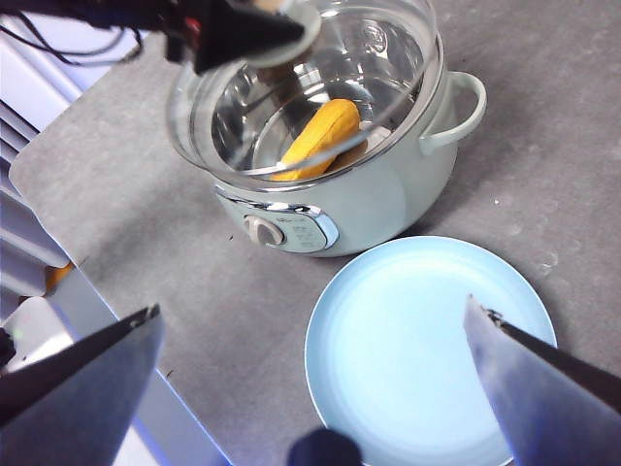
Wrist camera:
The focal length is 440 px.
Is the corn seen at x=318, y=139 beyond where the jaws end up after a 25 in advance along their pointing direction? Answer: Nope.
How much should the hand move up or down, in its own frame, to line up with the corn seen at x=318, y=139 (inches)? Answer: Go 0.1 in up.
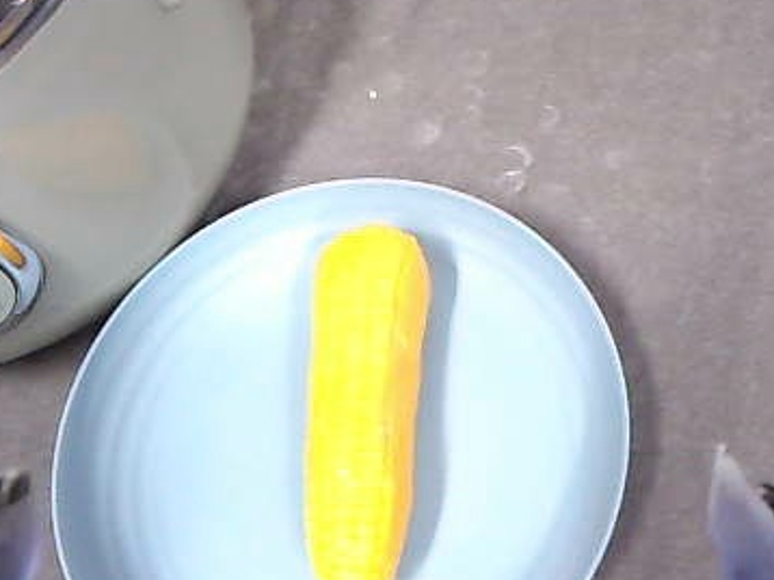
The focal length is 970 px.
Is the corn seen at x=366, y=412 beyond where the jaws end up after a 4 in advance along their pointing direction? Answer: Yep.
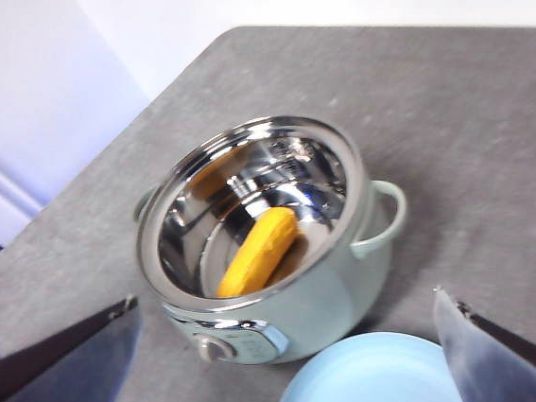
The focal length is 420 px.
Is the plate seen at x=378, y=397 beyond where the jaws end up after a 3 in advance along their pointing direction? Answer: Yep.
